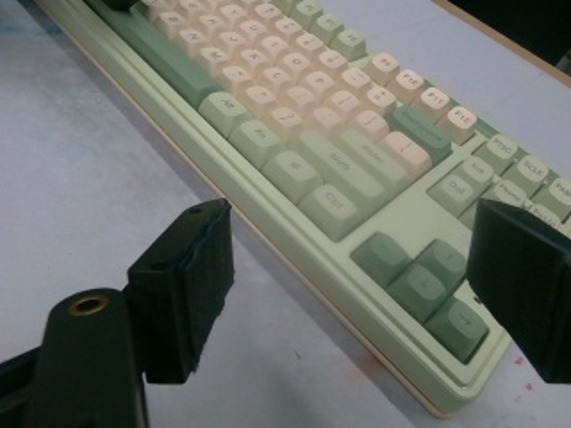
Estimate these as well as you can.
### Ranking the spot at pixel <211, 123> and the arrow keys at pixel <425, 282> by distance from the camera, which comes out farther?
The spot at pixel <211, 123>, I'd say.

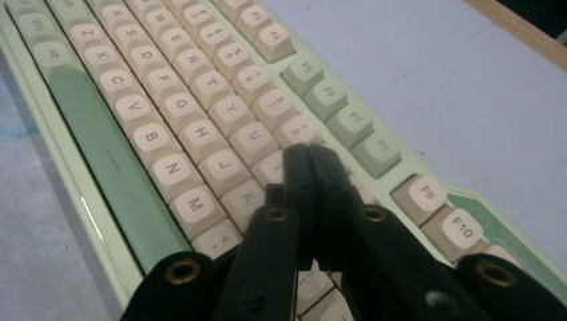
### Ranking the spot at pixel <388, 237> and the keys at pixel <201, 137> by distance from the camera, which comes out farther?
The keys at pixel <201, 137>, I'd say.

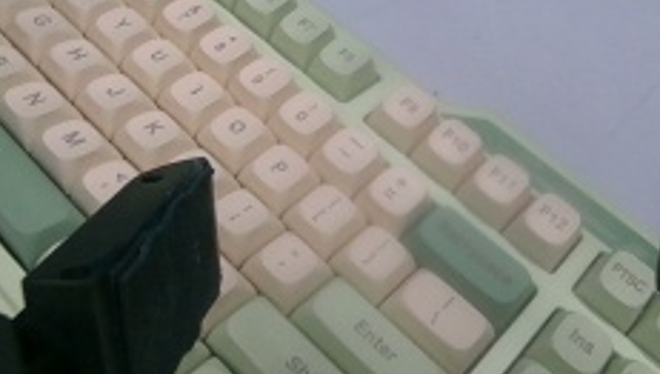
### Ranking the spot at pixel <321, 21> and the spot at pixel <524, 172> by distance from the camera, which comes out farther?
The spot at pixel <321, 21>, I'd say.

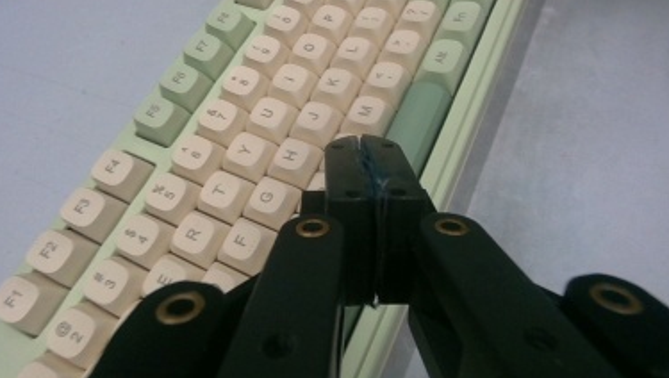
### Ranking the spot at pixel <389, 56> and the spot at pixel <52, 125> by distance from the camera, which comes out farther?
The spot at pixel <52, 125>, I'd say.

